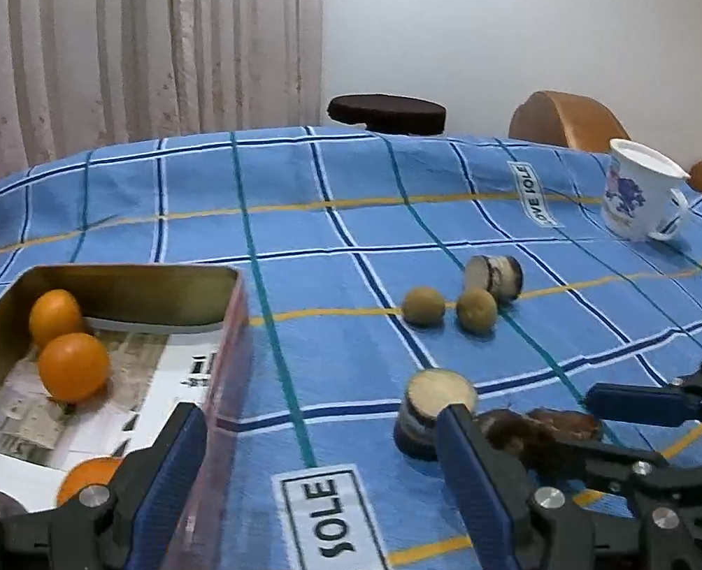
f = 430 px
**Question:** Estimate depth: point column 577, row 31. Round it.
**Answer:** 1.9 meters

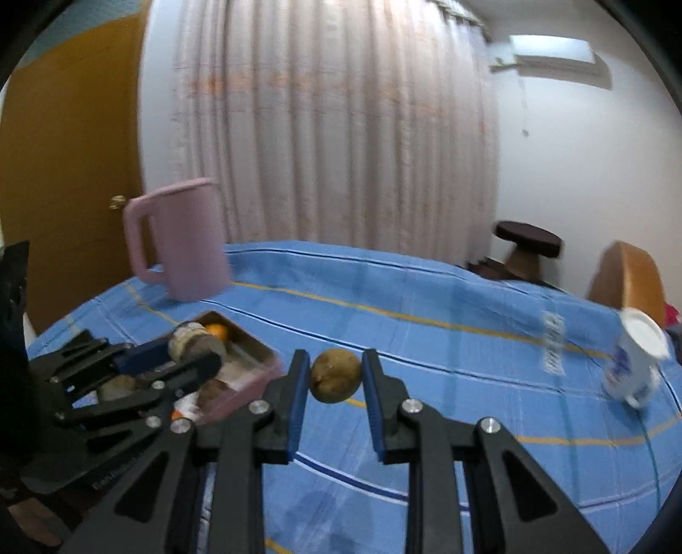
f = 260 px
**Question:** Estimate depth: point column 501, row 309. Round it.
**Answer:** 0.3 meters

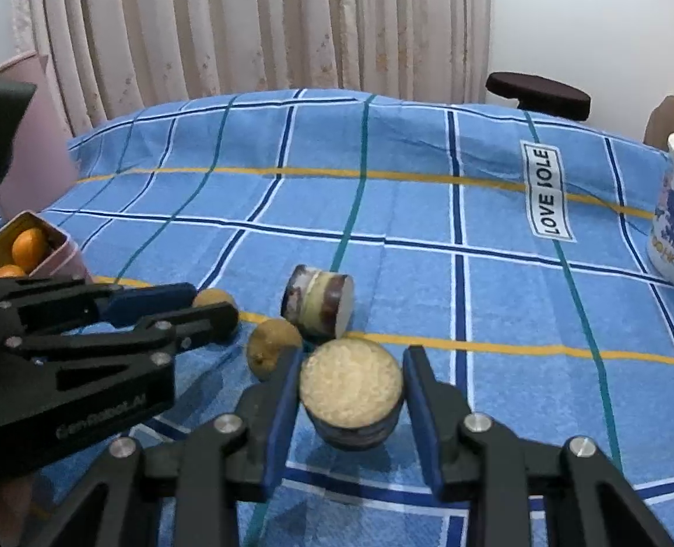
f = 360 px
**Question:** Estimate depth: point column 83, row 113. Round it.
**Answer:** 0.7 meters

